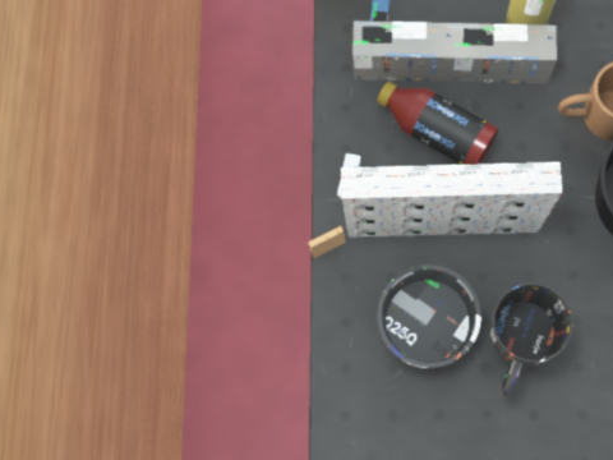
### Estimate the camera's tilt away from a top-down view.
Roughly 16°

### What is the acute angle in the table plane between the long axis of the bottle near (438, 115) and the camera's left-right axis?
Roughly 33°

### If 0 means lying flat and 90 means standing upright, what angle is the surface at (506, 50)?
Roughly 0°

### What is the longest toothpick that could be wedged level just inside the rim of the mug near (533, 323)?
Roughly 86 mm

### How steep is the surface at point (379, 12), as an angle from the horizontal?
Roughly 1°

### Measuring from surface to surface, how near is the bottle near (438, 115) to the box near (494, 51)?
Roughly 16 mm

